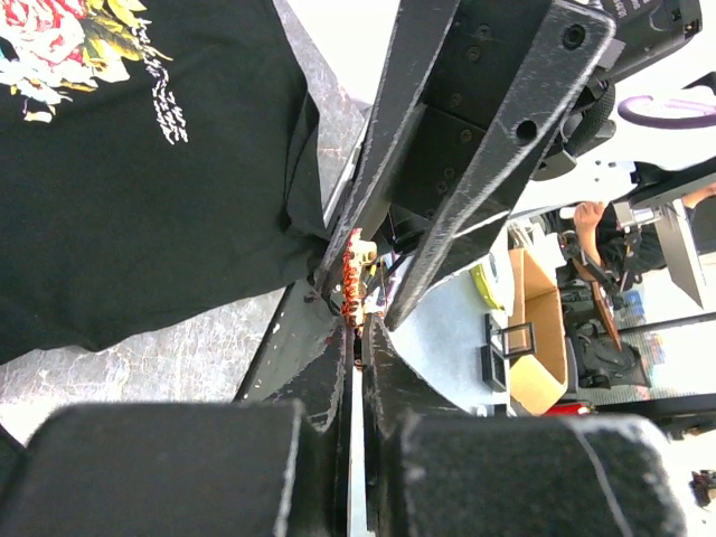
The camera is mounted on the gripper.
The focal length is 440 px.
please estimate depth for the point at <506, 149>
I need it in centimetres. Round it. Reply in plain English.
About 15 cm from the camera.

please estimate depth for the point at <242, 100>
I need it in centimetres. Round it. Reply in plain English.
About 46 cm from the camera.

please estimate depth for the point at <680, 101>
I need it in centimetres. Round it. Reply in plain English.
About 37 cm from the camera.

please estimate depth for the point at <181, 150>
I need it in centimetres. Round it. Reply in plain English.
About 37 cm from the camera.

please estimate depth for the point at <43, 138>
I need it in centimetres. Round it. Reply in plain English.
About 28 cm from the camera.

